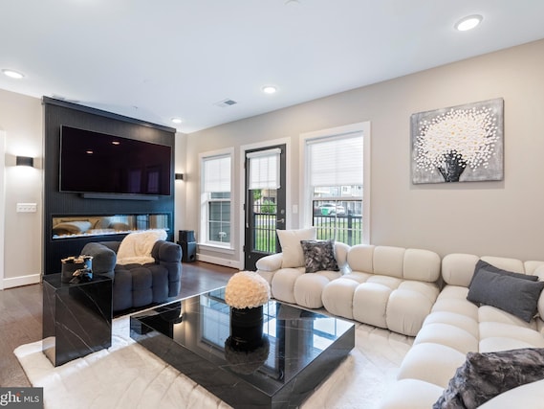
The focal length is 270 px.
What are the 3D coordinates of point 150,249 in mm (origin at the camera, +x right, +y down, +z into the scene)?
(-1579, 587, 3611)

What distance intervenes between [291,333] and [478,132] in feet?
9.10

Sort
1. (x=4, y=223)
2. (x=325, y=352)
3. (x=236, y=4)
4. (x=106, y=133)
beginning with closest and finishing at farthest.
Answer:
(x=325, y=352) < (x=236, y=4) < (x=4, y=223) < (x=106, y=133)

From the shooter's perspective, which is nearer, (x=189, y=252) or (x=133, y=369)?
(x=133, y=369)

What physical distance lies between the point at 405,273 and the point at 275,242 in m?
2.20

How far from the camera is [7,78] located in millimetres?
3648

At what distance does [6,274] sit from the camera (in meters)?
4.02

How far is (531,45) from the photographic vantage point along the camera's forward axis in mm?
2549

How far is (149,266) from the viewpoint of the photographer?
3357mm

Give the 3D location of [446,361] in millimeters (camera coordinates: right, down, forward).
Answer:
(883, 790, 1328)

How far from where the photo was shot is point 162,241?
3603 mm

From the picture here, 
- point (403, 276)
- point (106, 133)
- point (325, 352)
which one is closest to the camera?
point (325, 352)

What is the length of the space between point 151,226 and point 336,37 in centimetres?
468

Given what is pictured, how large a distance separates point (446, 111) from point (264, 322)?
2.94m

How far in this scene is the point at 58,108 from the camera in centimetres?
436

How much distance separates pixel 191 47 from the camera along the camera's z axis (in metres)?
2.83

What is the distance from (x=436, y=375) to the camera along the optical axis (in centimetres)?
126

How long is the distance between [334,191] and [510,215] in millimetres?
2035

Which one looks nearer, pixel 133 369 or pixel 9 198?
pixel 133 369

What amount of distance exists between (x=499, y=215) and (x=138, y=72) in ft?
14.5

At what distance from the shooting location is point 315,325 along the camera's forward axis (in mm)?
2144

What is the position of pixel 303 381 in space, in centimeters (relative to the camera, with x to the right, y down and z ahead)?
(19, 105, 161)

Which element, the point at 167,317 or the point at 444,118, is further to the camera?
the point at 444,118
